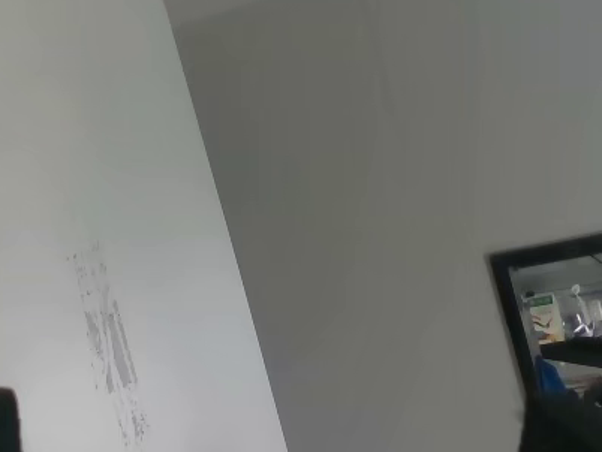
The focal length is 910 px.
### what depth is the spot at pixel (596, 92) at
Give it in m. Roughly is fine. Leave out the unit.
1.4

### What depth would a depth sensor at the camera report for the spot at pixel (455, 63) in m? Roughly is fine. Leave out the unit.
1.4

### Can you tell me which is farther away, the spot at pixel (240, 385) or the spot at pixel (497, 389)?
spot at pixel (497, 389)

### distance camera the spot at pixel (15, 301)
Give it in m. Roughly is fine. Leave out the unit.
0.6

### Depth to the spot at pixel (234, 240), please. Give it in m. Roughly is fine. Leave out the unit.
1.5

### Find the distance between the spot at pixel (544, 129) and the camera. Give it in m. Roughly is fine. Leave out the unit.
1.4

